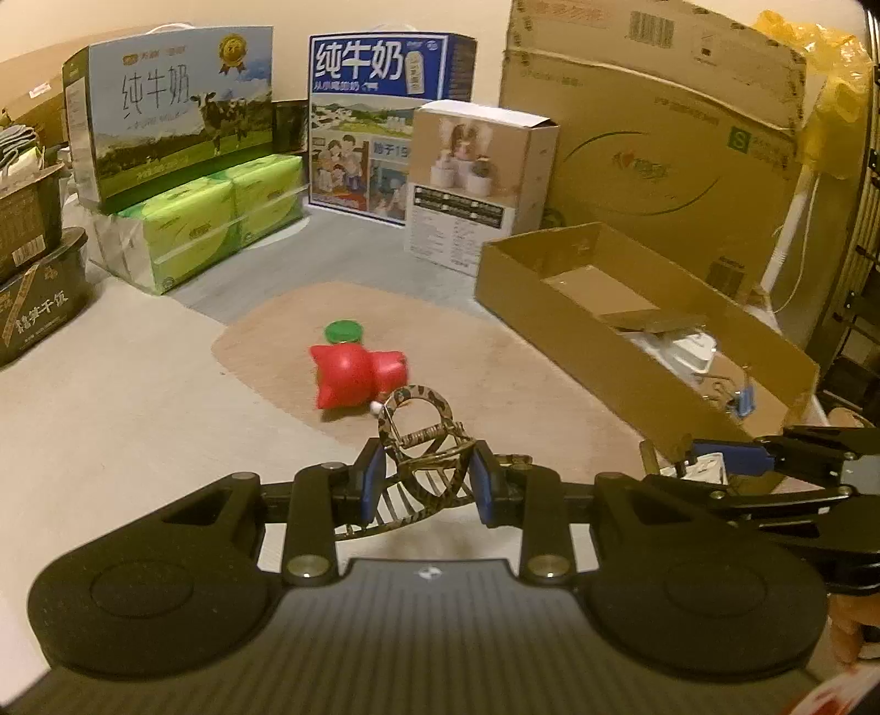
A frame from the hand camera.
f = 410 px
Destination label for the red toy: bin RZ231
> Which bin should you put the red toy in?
Bin RZ231
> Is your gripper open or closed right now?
Your gripper is closed around a patterned hair claw clip.
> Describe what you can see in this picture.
A gripper holds a brown patterned claw clip over a table with a red toy and a round green object, with milk cartons, green packs, dark food containers and cardboard boxes around them.
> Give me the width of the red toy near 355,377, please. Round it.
4 cm
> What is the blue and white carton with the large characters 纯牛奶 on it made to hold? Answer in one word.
Milk
